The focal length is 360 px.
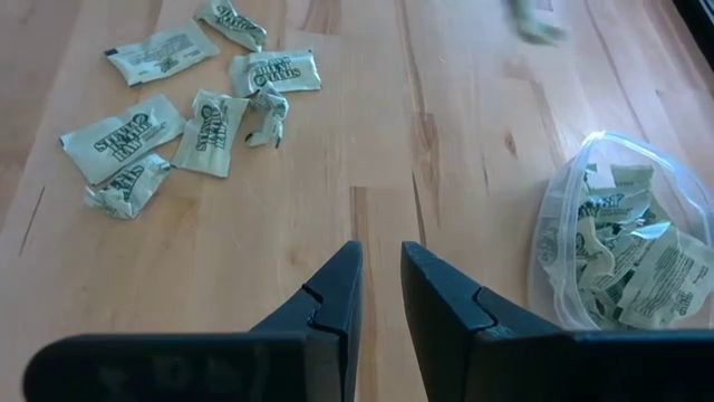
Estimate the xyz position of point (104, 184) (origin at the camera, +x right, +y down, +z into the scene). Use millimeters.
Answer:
(-136, -8, 196)

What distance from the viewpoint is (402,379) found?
0.627 feet

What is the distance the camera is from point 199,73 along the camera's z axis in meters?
0.238

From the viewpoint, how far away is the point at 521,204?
0.255 m

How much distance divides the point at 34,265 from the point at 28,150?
2.57 inches

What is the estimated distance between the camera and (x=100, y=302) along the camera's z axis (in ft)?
0.570

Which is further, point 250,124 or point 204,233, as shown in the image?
point 250,124

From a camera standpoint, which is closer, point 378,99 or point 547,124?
point 378,99

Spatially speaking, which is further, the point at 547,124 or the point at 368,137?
the point at 547,124

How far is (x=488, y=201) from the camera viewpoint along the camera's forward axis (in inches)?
9.85

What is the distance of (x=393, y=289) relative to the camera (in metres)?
0.210

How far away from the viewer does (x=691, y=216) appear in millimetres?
232

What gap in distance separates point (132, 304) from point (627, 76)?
1.452 feet

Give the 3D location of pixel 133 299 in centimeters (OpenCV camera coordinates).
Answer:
(-10.9, 5.0, 17.7)

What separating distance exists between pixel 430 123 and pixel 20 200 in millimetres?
247

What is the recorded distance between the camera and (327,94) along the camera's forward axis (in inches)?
10.05

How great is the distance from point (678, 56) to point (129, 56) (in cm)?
51.4

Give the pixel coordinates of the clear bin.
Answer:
(619, 233)
